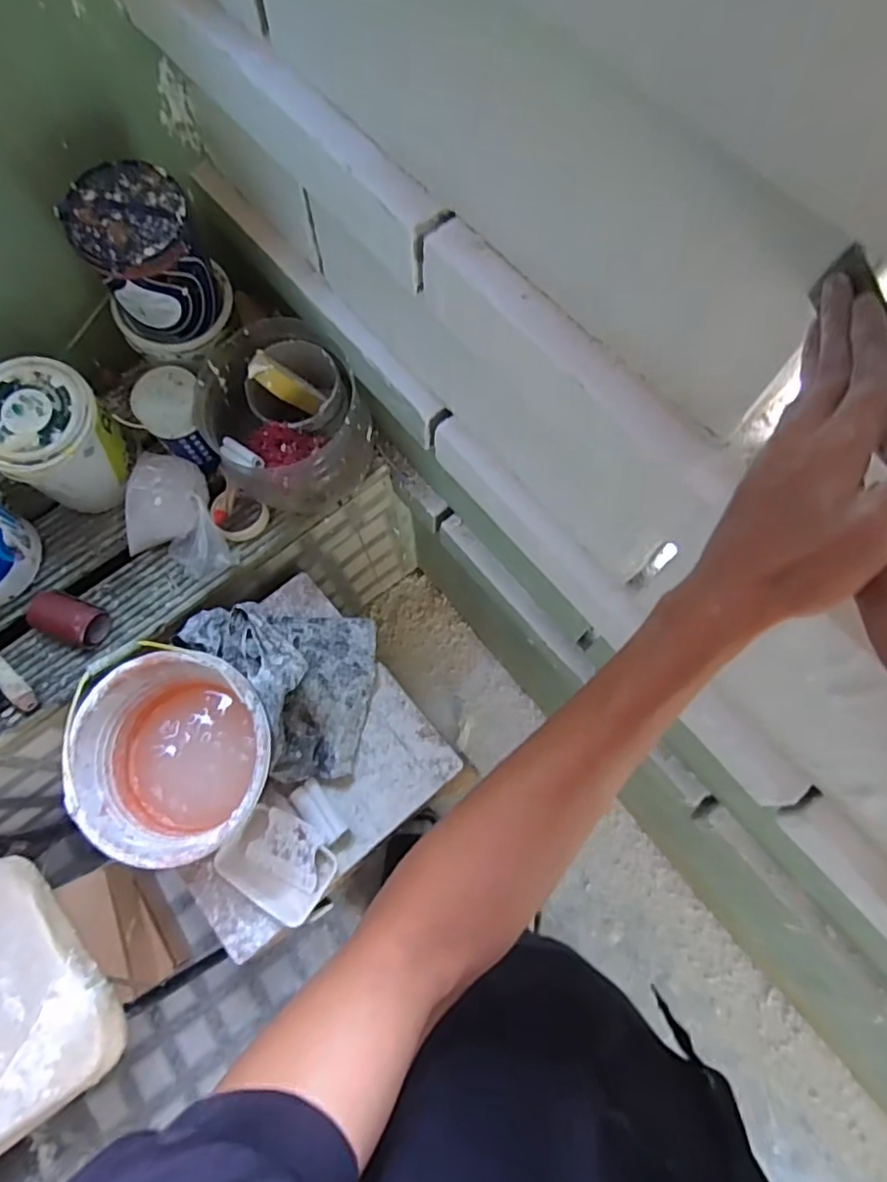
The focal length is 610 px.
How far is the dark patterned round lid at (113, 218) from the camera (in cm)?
76.9
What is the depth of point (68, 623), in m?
0.930
